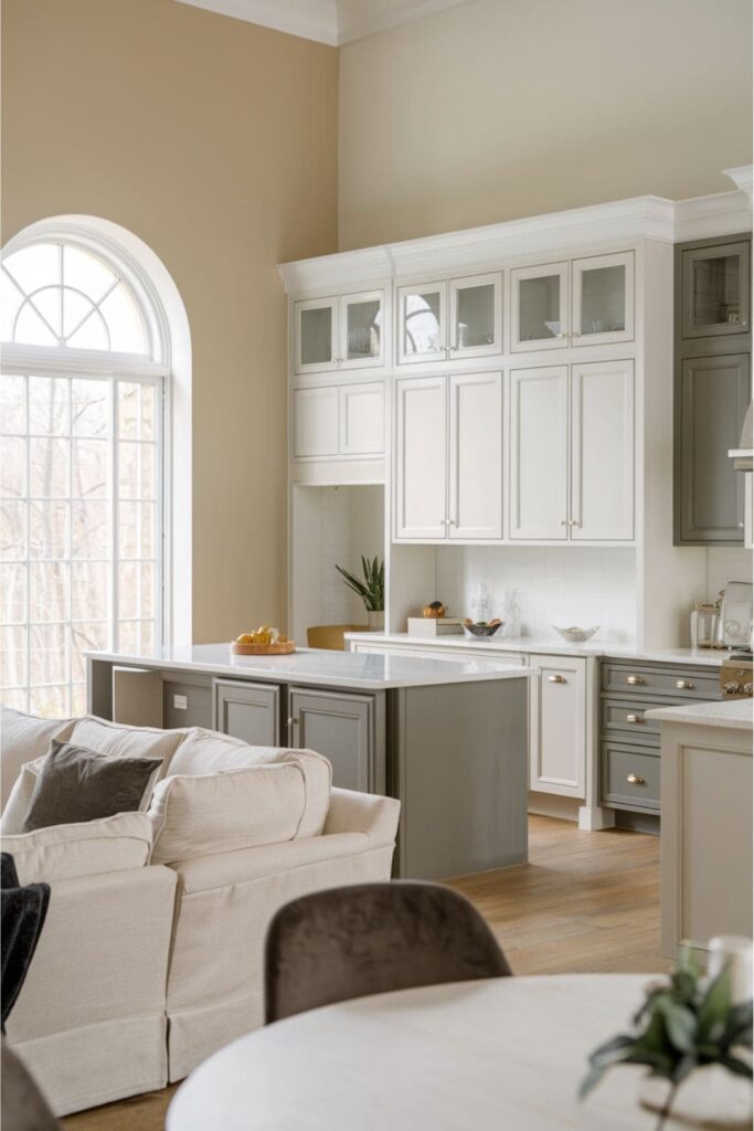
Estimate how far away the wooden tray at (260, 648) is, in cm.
655.9
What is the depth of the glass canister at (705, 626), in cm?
680.1
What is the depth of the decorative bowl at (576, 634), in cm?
719.9
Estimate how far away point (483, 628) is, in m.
7.516
